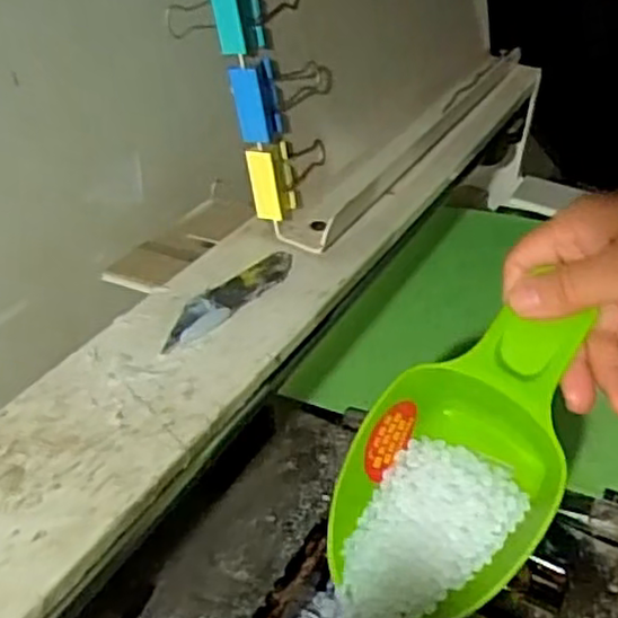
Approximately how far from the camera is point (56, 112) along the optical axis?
2.144ft

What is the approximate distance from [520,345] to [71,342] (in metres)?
0.483

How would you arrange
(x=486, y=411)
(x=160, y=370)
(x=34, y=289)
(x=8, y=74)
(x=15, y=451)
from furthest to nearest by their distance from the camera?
(x=34, y=289), (x=8, y=74), (x=486, y=411), (x=160, y=370), (x=15, y=451)

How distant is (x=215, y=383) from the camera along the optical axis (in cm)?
34.9

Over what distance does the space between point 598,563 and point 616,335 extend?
12.5cm

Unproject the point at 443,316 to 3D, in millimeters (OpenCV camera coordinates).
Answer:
(98, 5, 562)

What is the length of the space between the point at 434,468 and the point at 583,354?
0.311 ft

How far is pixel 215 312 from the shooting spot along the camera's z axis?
0.379 m

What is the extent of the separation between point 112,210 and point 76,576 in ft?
1.645

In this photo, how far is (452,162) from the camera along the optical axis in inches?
21.57

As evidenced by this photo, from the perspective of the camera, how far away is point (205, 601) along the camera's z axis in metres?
0.376

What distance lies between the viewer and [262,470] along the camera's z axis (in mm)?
438

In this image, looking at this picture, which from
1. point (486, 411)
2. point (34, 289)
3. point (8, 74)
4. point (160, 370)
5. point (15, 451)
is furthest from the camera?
point (34, 289)

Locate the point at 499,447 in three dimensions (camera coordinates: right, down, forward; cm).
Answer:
(9.4, 6.8, 38.6)

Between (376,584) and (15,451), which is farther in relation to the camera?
(376,584)

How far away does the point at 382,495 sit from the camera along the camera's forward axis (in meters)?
0.386

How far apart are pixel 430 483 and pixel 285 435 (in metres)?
0.102

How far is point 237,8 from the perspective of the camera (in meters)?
0.380

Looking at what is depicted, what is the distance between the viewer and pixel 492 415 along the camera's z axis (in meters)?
0.384

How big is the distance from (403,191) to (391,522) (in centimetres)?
21.8

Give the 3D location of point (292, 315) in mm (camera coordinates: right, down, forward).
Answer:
(-8, 3, 394)

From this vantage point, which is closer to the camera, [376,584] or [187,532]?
[376,584]

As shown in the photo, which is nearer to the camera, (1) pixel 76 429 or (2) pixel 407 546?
(1) pixel 76 429
